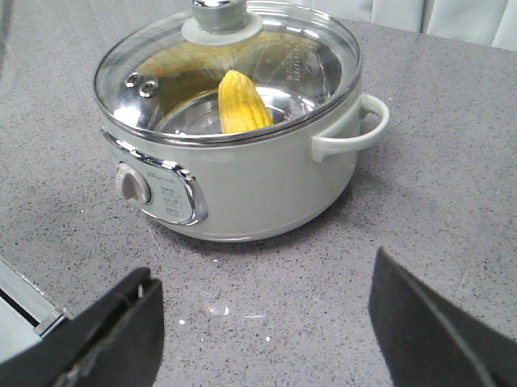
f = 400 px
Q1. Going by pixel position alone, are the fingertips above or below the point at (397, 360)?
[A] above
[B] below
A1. A

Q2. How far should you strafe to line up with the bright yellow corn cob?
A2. 19 mm to the left

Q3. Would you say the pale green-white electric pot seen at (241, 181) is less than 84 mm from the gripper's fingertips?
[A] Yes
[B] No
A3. B

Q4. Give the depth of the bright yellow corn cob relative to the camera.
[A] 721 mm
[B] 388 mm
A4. B

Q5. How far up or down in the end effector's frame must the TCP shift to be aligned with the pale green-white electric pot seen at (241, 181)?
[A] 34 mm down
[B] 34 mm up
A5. A

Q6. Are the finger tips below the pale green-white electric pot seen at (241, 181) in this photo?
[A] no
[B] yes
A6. B

